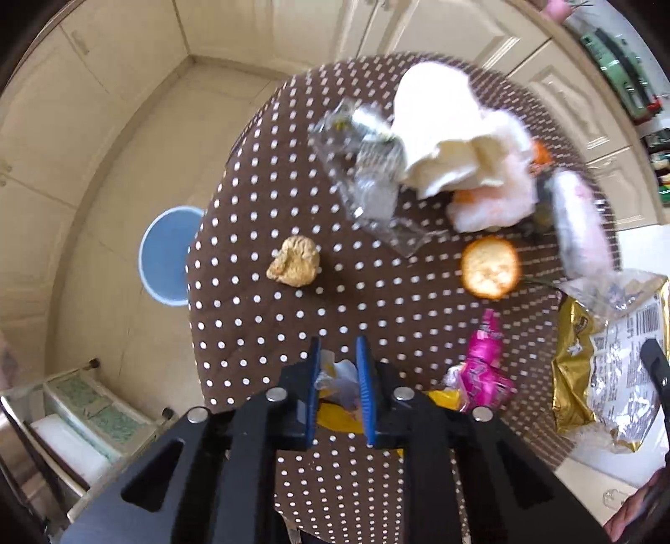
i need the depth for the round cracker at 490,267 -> That's 13.7 centimeters.
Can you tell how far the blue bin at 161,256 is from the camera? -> 63.0 centimeters.
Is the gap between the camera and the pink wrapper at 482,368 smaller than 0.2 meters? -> Yes.
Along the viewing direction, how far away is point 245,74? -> The camera is 82.7 centimeters from point 245,74.
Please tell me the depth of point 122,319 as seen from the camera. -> Point 122,319 sits about 71.5 centimeters away.
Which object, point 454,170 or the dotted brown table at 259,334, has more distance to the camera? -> The dotted brown table at 259,334, it's more distant.
